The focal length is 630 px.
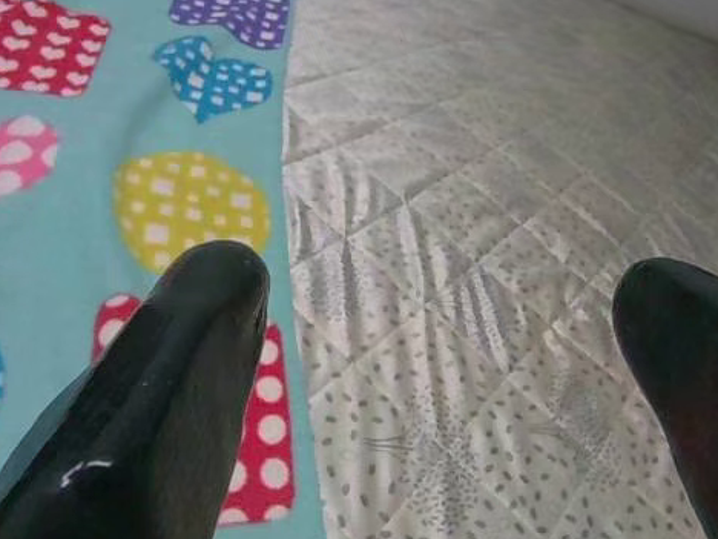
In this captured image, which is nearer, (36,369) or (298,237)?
(36,369)

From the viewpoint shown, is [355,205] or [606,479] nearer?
[606,479]

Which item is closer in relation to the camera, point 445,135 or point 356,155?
point 356,155

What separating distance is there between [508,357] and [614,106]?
0.638m

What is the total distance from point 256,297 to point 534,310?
539 millimetres

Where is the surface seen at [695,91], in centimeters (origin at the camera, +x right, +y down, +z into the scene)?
(69.1, -36.5, 121.3)

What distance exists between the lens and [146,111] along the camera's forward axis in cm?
56.8

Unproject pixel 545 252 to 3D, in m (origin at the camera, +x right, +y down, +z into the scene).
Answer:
(0.203, -0.019, 0.667)

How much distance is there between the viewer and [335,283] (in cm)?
53.1

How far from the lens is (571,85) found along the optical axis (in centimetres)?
98.3

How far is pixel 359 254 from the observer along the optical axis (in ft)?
1.847

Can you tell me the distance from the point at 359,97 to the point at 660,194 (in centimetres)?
45.8

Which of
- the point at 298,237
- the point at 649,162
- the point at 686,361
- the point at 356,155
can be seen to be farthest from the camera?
the point at 649,162

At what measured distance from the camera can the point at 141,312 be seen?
0.081m

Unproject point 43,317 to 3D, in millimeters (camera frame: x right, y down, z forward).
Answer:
(-200, 30, 415)

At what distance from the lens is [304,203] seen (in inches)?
22.71

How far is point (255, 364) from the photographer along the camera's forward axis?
99mm

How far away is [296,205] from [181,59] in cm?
20.9

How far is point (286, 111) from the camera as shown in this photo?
653mm

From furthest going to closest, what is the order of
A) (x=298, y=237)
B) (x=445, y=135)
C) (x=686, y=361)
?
1. (x=445, y=135)
2. (x=298, y=237)
3. (x=686, y=361)

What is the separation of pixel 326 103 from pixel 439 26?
347 mm

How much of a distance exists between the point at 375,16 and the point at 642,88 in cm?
54.9

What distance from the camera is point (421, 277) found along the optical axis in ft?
1.881
